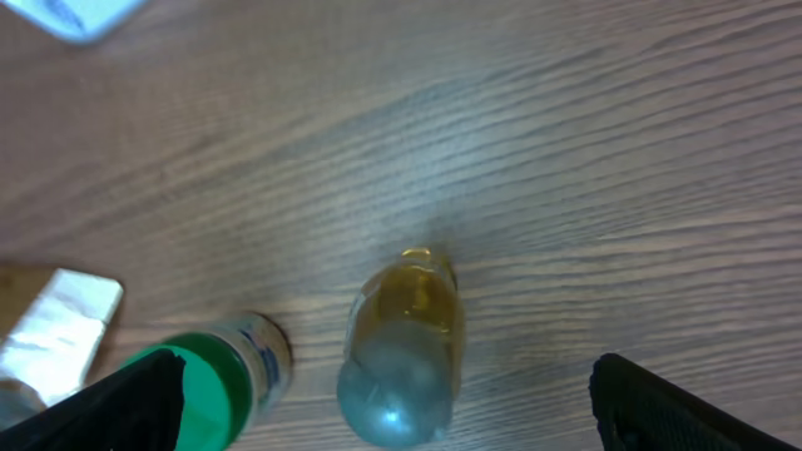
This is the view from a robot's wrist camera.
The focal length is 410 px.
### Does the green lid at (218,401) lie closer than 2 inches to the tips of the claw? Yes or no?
no

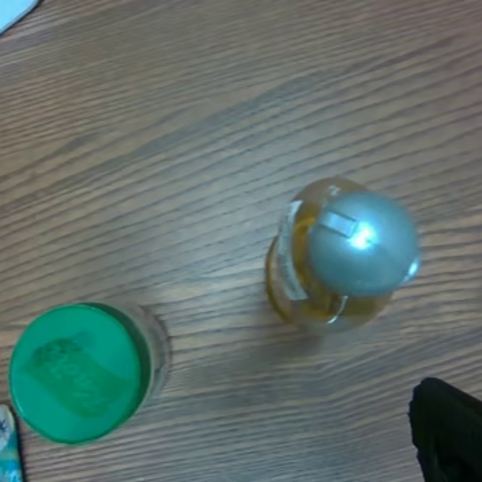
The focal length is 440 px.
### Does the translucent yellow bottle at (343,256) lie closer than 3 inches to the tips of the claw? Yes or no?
yes

